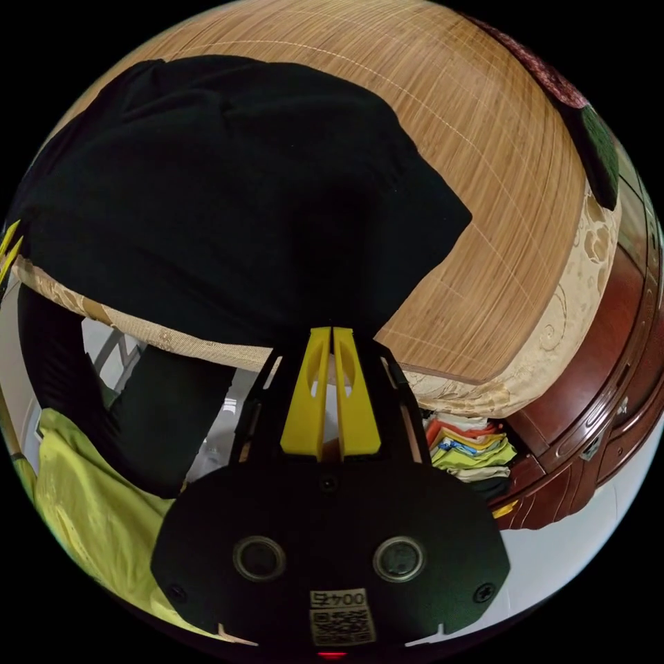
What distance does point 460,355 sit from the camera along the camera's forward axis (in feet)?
1.013

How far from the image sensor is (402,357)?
0.280m

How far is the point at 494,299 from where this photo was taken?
9.82 inches

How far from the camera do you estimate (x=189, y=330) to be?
0.184 meters

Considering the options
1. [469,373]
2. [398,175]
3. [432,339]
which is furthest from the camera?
[469,373]

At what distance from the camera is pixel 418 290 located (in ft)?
0.709

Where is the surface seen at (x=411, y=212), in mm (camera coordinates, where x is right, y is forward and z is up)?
(69, 136, 104)

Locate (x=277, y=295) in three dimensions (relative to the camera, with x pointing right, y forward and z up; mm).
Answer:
(-48, 174, 37)

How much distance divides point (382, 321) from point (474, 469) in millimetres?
572

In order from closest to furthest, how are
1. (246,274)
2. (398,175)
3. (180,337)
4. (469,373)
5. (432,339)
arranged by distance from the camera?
(398,175)
(246,274)
(180,337)
(432,339)
(469,373)

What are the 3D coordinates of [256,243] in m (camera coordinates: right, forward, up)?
(-0.059, 0.138, 0.073)

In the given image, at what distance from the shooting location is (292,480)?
0.045 metres

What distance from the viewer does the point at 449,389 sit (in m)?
0.373

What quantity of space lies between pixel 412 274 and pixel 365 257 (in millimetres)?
53

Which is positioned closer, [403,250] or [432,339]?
[403,250]

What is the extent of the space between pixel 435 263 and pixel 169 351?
1.121 ft

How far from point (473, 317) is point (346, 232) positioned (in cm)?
25.6

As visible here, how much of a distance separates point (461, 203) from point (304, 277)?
0.181 meters

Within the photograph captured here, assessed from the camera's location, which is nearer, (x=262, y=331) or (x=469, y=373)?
(x=262, y=331)

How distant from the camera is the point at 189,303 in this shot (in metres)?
0.164

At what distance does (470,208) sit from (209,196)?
266mm

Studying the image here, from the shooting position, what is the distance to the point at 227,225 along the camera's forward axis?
0.122m
